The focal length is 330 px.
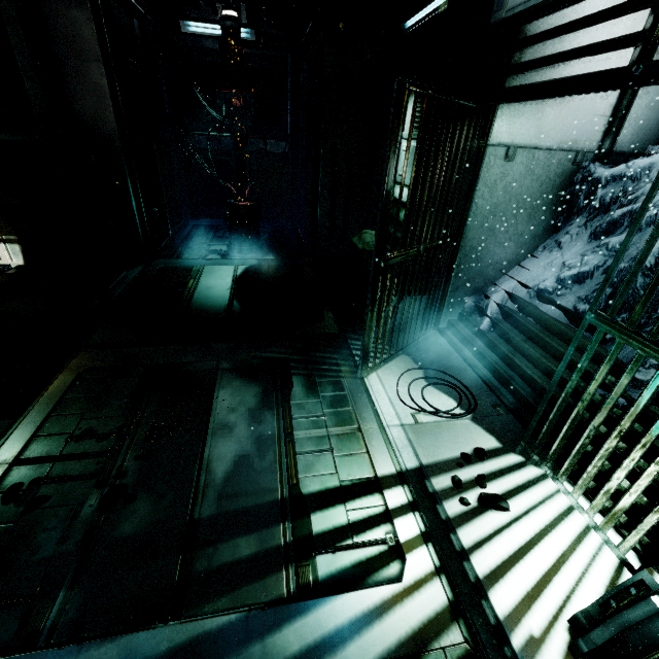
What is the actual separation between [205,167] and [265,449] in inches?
300

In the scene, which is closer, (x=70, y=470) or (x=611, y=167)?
(x=70, y=470)

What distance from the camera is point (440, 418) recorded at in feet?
11.8

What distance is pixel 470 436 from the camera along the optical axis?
11.1 feet

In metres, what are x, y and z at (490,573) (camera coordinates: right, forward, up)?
(1.13, 2.31, -1.71)

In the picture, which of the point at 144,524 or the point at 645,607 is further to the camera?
the point at 144,524

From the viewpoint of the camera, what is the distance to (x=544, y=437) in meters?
3.02

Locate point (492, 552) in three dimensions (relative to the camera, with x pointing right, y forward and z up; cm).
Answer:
(120, 243, -164)

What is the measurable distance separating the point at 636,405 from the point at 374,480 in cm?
199

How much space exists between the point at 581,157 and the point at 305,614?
570 cm

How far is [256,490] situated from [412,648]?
145 centimetres

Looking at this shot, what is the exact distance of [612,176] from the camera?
13.2ft

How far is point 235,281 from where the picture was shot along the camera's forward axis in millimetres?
6457

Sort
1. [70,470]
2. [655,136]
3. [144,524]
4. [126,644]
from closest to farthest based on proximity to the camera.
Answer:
1. [126,644]
2. [144,524]
3. [70,470]
4. [655,136]

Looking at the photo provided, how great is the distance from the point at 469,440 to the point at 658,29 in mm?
3309

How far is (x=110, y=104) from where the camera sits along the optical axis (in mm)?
5805

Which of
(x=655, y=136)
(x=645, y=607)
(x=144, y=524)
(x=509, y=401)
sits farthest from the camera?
(x=655, y=136)

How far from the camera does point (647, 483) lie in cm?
220

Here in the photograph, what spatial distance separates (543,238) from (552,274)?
2.36 ft

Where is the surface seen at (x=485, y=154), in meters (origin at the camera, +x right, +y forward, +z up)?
(1.91, 4.04, 2.14)

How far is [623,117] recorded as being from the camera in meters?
4.11

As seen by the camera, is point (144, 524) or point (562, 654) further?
point (144, 524)

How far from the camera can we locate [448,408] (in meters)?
3.73
